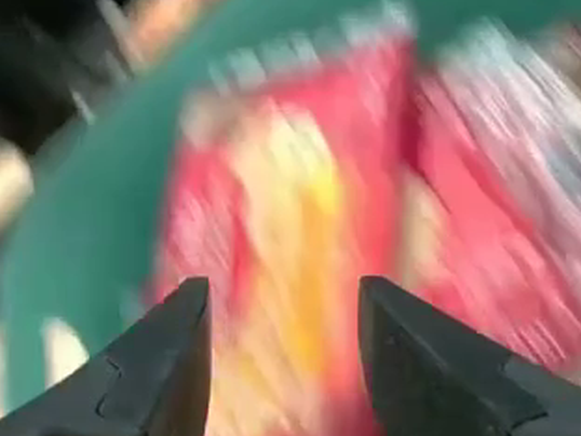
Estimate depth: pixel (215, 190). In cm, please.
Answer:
Roughly 22.3 centimeters from the viewpoint.
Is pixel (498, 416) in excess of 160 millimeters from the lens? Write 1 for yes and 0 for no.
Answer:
0
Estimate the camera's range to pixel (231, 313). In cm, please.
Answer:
I'd estimate 20.3 centimeters.
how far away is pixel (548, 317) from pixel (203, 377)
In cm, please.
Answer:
I'd say 10.2 centimeters.
